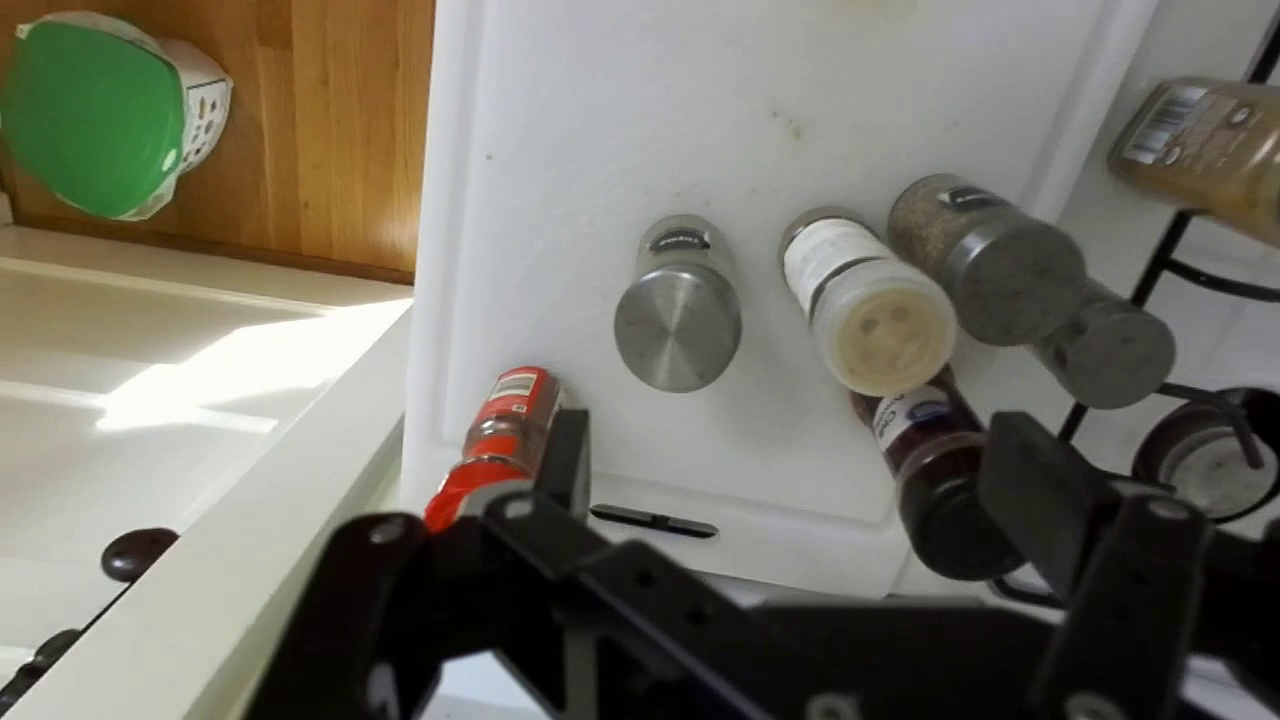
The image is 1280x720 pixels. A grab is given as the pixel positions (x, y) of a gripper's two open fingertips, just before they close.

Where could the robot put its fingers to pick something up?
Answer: [[587, 310], [767, 307]]

